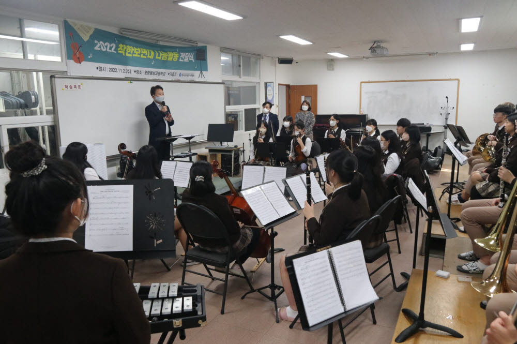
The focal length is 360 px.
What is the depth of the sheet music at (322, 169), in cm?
417.6
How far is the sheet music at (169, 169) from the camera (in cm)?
388.9
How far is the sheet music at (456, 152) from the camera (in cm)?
421.5
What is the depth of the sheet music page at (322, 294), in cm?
157.4
